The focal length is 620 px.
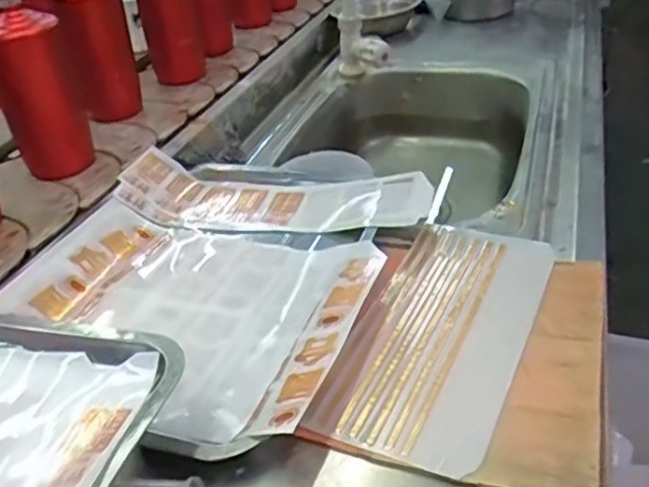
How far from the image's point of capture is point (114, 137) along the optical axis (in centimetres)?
77.3

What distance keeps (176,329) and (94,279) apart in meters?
0.108

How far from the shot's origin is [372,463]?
39.6 centimetres

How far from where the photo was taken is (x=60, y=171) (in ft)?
2.297

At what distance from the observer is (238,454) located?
0.397 meters

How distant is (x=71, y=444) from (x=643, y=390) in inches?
36.22

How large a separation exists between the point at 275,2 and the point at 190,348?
828 mm

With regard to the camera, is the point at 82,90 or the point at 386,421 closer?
the point at 386,421

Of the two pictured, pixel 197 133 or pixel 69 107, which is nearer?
pixel 69 107

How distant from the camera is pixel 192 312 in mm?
535

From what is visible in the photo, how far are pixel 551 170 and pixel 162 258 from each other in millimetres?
409

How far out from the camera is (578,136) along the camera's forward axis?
69.2cm

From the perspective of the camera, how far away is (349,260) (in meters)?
0.538

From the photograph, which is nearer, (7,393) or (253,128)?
(7,393)

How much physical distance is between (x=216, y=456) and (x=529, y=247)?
0.323m

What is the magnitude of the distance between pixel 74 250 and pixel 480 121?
1.967ft

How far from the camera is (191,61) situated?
2.943 feet

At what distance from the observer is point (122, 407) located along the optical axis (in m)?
0.391

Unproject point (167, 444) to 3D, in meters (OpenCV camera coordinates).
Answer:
(-0.101, 0.130, 0.410)

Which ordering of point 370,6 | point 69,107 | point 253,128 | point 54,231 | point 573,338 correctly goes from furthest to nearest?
1. point 370,6
2. point 253,128
3. point 69,107
4. point 54,231
5. point 573,338

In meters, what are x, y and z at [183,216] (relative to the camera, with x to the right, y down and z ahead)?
(-0.148, -0.029, 0.661)

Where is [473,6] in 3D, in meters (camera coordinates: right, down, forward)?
(0.259, -0.412, 1.067)

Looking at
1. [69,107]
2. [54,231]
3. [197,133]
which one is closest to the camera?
[54,231]
